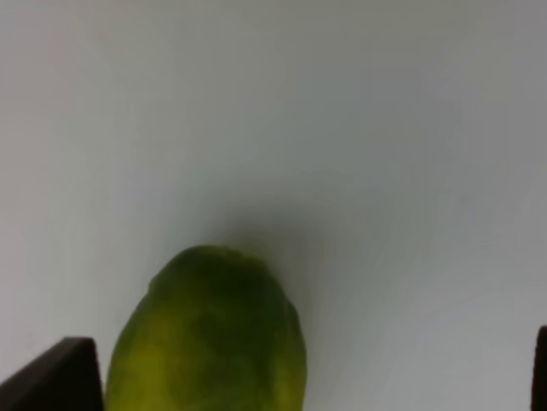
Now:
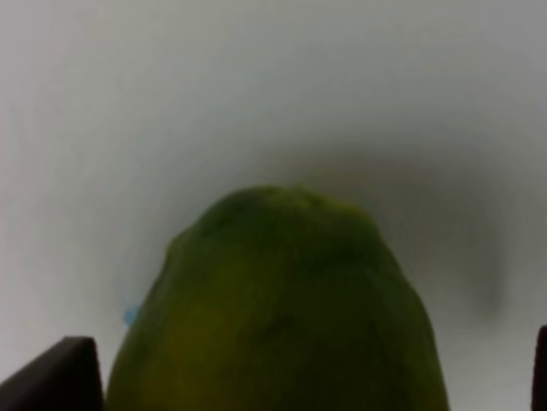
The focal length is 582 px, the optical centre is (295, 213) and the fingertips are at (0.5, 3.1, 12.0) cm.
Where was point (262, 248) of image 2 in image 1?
[197, 276]
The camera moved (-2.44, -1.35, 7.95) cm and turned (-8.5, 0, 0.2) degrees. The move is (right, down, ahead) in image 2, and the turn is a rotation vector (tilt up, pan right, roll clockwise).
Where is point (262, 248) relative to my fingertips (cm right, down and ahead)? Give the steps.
Match in image 1: (197, 276)
Lens distortion: small
With the camera's turn undone = (197, 276) rotated by (8.5, 0, -0.2) degrees = (198, 190)
Shift in x = 198 - 262 = -64 px
Pixels from centre = 198 - 295 = -97 px
Depth = (focal length × move right - pixels from centre × move ahead) / shift = (582 × (-2.44) - (-97) × 7.95) / (-64) = (-1420.08 - (-771.15)) / (-64) = -648.93 / (-64) = 10.1 cm
Right of the camera = (x - centre x) × depth / focal length = (262 - 295) × 10.1 / 582 = -0.6 cm
Down from the camera = (y - centre y) × depth / focal length = (248 - 213) × 10.1 / 582 = 0.6 cm
Offset = (right, down, depth) - fingertips = (-0.6, 0.6, 10.1) - (0.5, 3.1, 12.0) = (-1.1, -2.5, -1.9) cm
Would closing now pinch that exact spot? no
